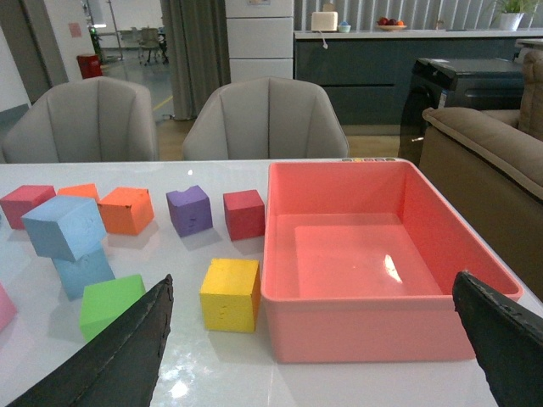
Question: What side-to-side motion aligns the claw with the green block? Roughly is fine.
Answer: 18 cm to the left

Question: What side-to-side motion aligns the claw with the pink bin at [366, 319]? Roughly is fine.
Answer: 8 cm to the right

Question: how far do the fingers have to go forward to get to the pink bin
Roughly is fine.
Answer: 15 cm

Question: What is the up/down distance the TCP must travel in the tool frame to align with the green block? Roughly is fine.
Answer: 20 cm down

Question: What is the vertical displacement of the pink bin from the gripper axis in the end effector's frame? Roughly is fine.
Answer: 18 cm down

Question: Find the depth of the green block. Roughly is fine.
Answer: 36 cm

